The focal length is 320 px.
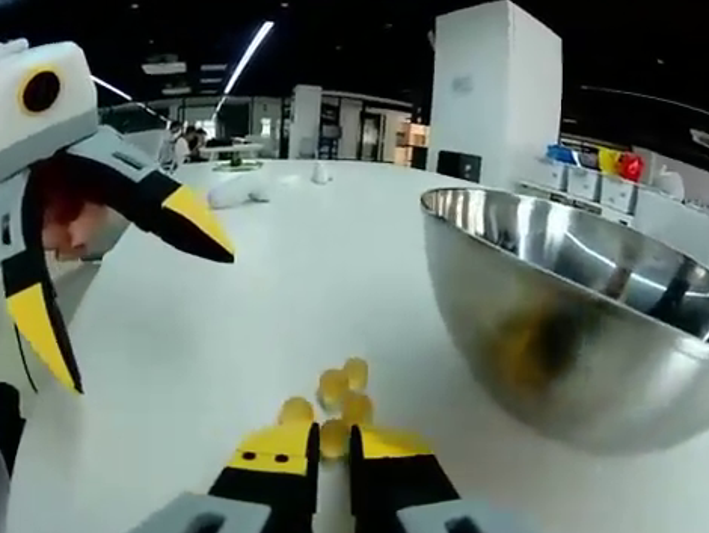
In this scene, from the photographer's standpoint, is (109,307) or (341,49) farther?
(341,49)

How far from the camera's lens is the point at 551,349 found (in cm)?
6.3

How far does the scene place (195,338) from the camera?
0.17 m

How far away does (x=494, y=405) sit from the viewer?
0.14m

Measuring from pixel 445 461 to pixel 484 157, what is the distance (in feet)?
9.38

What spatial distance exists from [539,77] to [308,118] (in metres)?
4.29

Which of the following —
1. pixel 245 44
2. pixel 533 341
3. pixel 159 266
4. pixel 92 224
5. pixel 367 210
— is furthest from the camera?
pixel 245 44

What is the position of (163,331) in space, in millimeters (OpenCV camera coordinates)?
(-117, 40, 169)

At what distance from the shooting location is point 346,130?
18.516 feet

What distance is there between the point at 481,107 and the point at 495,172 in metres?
0.63

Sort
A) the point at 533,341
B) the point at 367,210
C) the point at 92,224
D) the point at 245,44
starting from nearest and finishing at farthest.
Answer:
the point at 533,341 → the point at 92,224 → the point at 367,210 → the point at 245,44

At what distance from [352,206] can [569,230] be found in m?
0.42

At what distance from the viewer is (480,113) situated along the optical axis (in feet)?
8.17

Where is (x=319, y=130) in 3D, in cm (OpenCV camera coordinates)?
(-64.1, -256.9, 562.2)

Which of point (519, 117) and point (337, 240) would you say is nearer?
point (337, 240)

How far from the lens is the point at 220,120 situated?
5.51m

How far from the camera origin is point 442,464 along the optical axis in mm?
108

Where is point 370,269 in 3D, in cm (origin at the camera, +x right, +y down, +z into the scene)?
(1.5, 0.3, 29.4)

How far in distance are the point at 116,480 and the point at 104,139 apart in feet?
0.58

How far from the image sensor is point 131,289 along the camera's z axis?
0.21 metres

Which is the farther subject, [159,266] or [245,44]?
[245,44]

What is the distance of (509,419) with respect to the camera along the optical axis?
0.430 ft

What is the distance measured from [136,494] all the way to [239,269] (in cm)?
21.2
